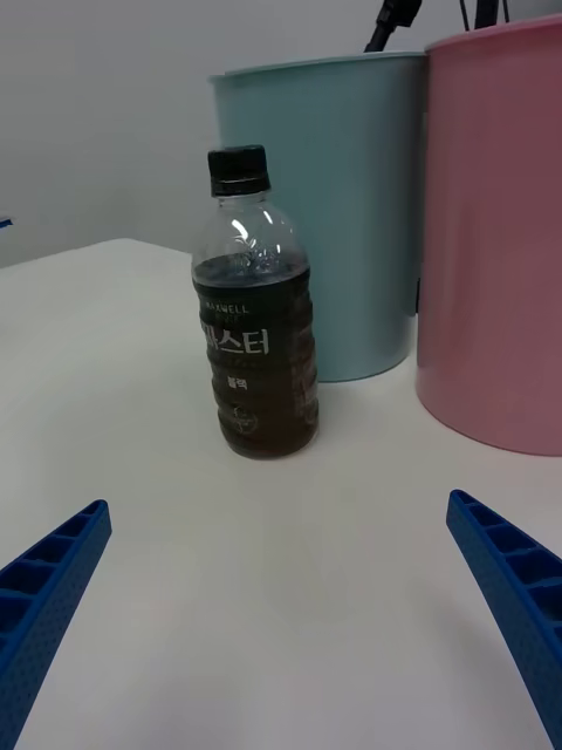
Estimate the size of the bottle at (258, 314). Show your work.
Physical size ≈ 18.2 cm
Opposite edges: (227, 149), (285, 456)
Size in pixels = √((285 - 227)² + (456 - 149)²) = 312 px
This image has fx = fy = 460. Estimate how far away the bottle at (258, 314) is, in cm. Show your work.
Depth = focal length · physical size / size in pixels = 460 · 18.2 / 312 = 26.8 cm
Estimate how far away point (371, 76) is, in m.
0.264
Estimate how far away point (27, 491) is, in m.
0.293
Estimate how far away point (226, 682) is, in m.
0.185
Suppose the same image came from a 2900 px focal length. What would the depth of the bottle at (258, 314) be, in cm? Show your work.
Depth = focal length · physical size / size in pixels = 2900 · 18.2 / 312 = 169.2 cm
